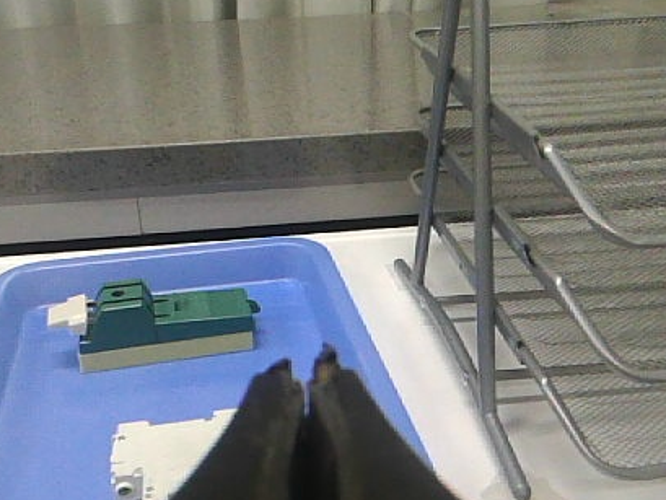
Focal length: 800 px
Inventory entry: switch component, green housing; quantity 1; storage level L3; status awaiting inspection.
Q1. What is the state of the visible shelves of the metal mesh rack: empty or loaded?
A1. Empty

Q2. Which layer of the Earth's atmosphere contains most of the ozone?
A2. The stratosphere

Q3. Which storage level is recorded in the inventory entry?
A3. The recorded storage level is L3.

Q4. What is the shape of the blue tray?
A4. The blue tray appears to be rectangular with rounded corners.

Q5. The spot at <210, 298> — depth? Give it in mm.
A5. around 567 millimeters

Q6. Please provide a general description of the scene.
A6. A blue tray rests on a white surface and holds a green device with a pale base, along with a white object near the lower edge of the view. A grey metal rack with mesh shelves stands to the right, and a speckled stone-like surface extends across the background. Dark, blurred gripper fingers are visible at the bottom of the photo.

